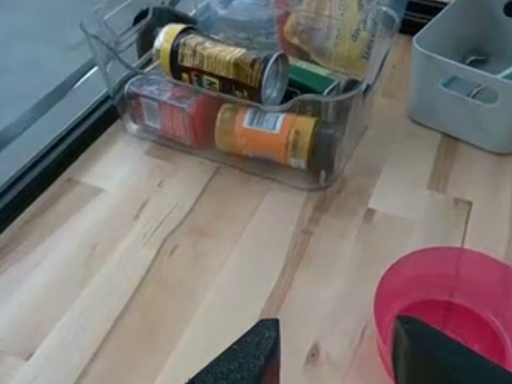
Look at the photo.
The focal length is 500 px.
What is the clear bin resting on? A light wooden surface
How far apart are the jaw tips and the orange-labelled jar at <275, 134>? 35.3 cm
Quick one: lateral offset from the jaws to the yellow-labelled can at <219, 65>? 7.4 cm to the left
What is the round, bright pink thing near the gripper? A plastic cup or bowl
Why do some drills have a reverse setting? It lets them back screws out or free a stuck bit.
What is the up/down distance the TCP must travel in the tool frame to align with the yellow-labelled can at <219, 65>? 5.8 cm up
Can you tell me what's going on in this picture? A dark two-fingered gripper is held over a light wooden surface with a clear bin of food containers, a grey bin and a pink container on it.
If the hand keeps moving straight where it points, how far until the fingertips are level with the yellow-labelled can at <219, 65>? 36.2 cm
